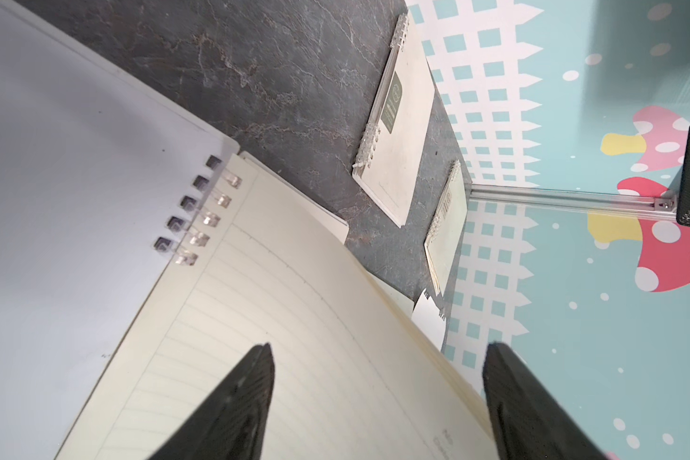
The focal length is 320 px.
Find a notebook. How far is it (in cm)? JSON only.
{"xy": [386, 167], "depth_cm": 36.4}
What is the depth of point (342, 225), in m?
0.31
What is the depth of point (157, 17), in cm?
15.9
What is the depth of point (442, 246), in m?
0.59
